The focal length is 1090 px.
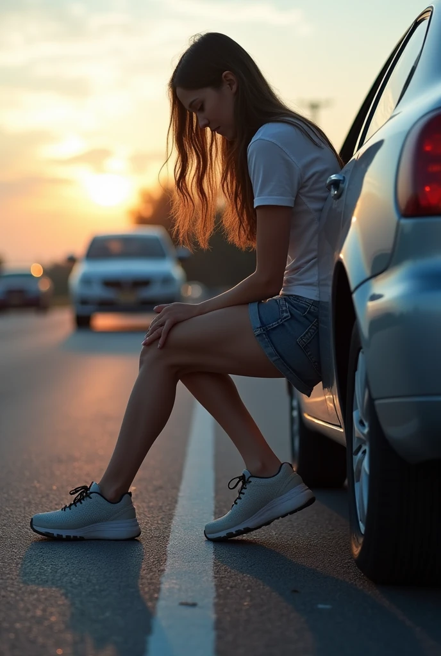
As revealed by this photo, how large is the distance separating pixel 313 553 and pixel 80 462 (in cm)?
248

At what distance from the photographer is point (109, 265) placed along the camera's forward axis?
65.0 ft

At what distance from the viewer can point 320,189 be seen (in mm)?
3775

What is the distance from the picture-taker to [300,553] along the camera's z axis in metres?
3.74

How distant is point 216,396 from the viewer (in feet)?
13.1

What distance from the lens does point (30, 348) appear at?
16.3m

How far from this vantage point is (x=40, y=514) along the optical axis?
4.00 metres

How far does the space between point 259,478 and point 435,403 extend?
4.59 ft

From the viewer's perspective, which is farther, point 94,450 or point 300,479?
point 94,450

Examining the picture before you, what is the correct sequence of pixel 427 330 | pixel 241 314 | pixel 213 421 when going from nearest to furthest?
pixel 427 330 → pixel 241 314 → pixel 213 421

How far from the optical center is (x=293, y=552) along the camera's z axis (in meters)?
3.75

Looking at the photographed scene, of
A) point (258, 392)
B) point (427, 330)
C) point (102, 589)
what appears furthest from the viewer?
point (258, 392)

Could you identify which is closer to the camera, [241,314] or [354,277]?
[354,277]

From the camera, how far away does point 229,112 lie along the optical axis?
3.96 metres

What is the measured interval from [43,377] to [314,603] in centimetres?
861

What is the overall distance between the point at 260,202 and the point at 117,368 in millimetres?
8607

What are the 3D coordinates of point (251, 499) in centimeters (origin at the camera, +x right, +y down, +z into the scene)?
(11, 61, 390)

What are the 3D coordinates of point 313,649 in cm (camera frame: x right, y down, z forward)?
(22, 78, 263)

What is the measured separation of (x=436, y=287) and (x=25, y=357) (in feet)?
39.7

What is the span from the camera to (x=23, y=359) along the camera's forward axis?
14.0 m

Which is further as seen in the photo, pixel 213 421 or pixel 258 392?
pixel 258 392

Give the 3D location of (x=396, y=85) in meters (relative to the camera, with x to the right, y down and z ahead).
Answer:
(0.58, -0.80, 3.57)

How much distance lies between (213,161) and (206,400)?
97cm
